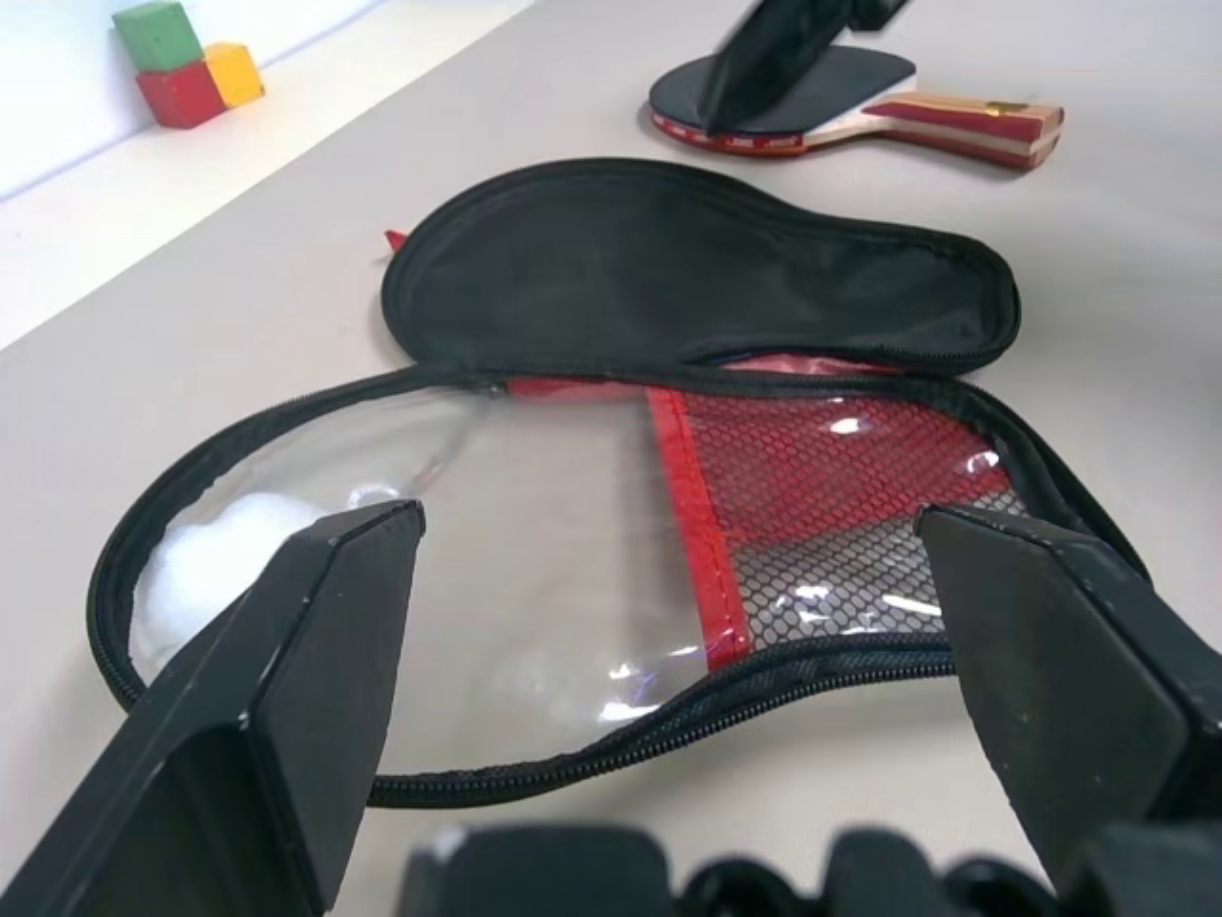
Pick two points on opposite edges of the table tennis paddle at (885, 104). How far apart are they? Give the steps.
Physical size ≈ 24.9 cm
Edges: (650, 93), (1062, 114)
Size in the image = √((1062 − 650)² + (114 − 93)²) = 413 px
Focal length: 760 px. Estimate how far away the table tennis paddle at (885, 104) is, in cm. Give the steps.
Distance from the camera = focal length × physical size ÷ size in the image = 760 × 24.9 ÷ 413 = 45.8 cm
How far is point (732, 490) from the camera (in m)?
0.227
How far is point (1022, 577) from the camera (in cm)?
8.0
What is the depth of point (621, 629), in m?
0.218
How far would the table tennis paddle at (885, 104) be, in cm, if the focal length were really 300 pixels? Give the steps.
Distance from the camera = focal length × physical size ÷ size in the image = 300 × 24.9 ÷ 413 = 18.1 cm
